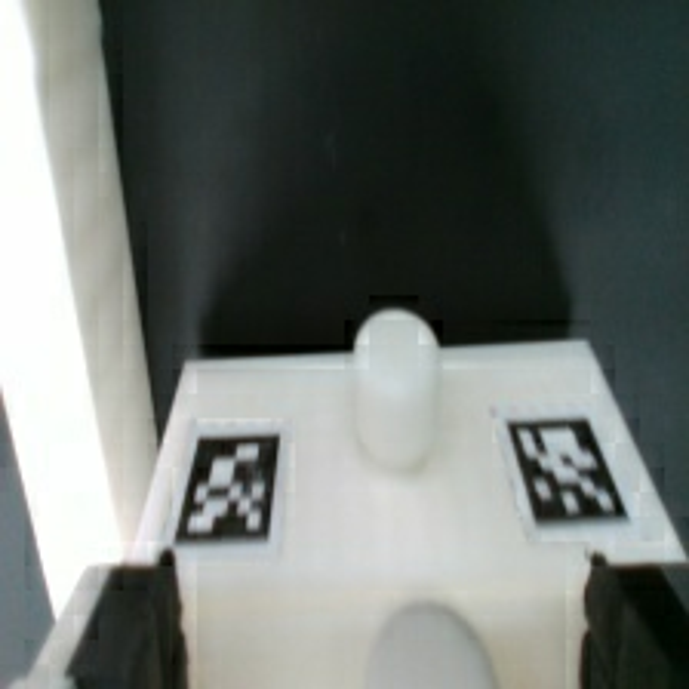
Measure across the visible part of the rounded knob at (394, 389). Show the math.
Physical span ≈ 1.7 cm
Opposite edges: (355, 389), (438, 389)
Apparent span = 438 - 355 = 83 px
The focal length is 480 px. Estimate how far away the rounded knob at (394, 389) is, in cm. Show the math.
Depth = focal length · physical span / apparent span = 480 · 1.7 / 83 = 9.8 cm
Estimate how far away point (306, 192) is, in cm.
12.5
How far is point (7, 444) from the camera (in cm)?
14.3
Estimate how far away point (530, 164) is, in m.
0.12
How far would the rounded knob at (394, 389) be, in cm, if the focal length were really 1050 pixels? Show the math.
Depth = focal length · physical span / apparent span = 1050 · 1.7 / 83 = 21.5 cm
